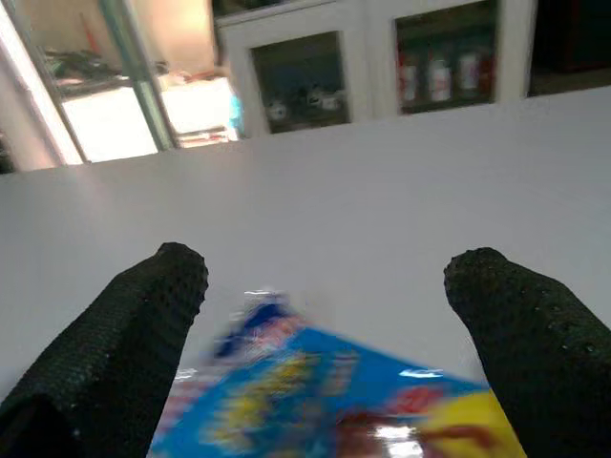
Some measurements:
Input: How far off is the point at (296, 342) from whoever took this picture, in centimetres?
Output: 18.0 centimetres
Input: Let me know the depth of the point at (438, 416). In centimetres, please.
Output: 13.7 centimetres
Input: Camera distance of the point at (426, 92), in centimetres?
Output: 92.5 centimetres
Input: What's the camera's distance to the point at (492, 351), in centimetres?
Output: 8.5 centimetres
